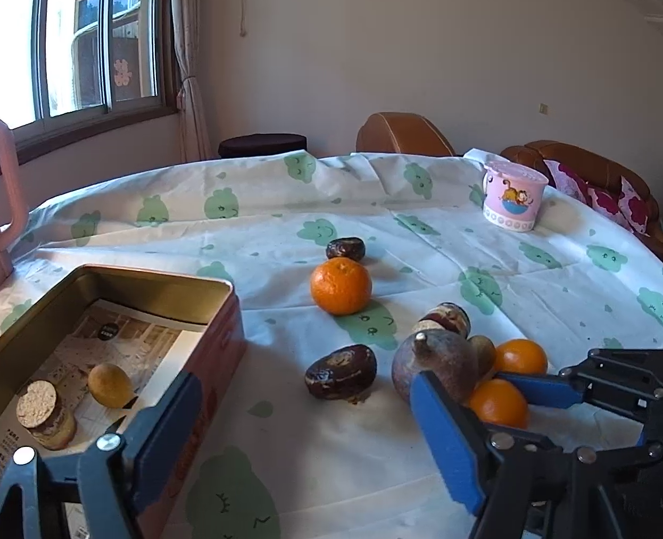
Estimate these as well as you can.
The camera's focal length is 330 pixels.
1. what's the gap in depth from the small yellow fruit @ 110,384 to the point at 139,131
Roughly 55.7 in.
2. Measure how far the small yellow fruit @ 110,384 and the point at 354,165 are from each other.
Roughly 16.4 in.
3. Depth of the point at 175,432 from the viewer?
Roughly 3.2 in.
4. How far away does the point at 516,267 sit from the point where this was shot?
Roughly 12.7 in.
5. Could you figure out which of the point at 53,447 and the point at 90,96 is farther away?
The point at 90,96.
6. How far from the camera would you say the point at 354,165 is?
Roughly 18.2 in.
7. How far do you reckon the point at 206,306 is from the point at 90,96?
Roughly 71.8 in.
